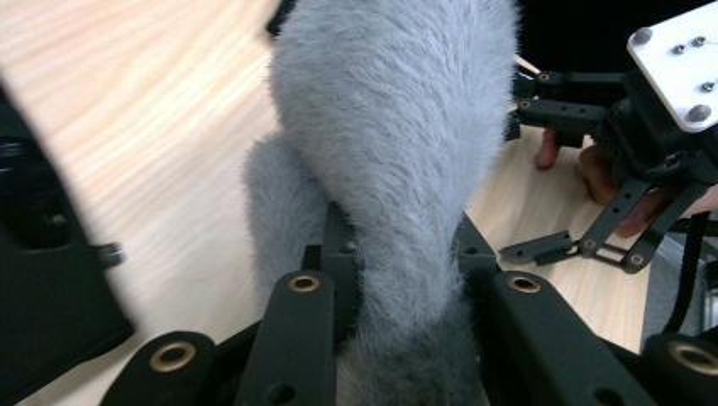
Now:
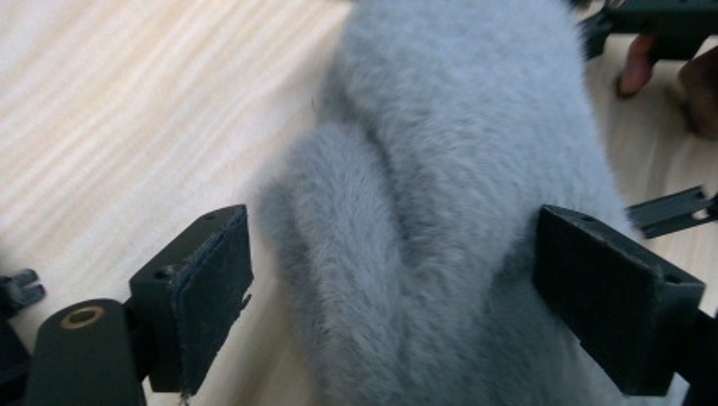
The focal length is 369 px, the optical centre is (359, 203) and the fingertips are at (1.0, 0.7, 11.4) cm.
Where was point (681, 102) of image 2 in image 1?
[583, 175]
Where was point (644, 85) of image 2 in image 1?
[554, 162]
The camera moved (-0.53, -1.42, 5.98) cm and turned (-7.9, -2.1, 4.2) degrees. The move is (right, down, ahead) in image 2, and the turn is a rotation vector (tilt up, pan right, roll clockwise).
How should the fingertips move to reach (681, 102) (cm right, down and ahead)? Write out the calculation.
Match in image 1: (583, 175)
Lens distortion: small
With the camera's turn undone = (583, 175) rotated by (7.9, 2.1, -4.2) degrees = (603, 104)
Parallax in x = 603 - 681 = -78 px
Pixels from centre = 603 - 359 = 244 px
Depth = (focal length · move right - pixels from centre · move ahead) / parallax = (369 · (-0.53) - 244 · 5.98) / (-78) = (-195.57 - 1459.12) / (-78) = -1654.69 / (-78) = 21.2 cm
Right of the camera ≈ 18.7 cm
Down from the camera ≈ -5.9 cm
Offset = (right, down, depth) - fingertips = (18.7, -5.9, 21.2) - (1.0, 0.7, 11.4) = (17.7, -6.6, 9.8) cm
Between the fingers? no
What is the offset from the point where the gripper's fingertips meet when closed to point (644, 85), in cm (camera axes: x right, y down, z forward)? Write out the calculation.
Match in image 1: (554, 162)
Lens distortion: small
With the camera's turn undone = (554, 162) rotated by (7.9, 2.1, -4.2) degrees = (572, 92)
Parallax in x = 572 - 644 = -72 px
Pixels from centre = 572 - 359 = 213 px
Depth = (focal length · move right - pixels from centre · move ahead) / parallax = (369 · (-0.53) - 213 · 5.98) / (-72) = (-195.57 - 1273.74) / (-72) = -1469.31 / (-72) = 20.4 cm
Right of the camera ≈ 16.0 cm
Down from the camera ≈ -6.6 cm
Offset = (right, down, depth) - fingertips = (16.0, -6.6, 20.4) - (1.0, 0.7, 11.4) = (15.0, -7.3, 9.0) cm
Between the fingers? no
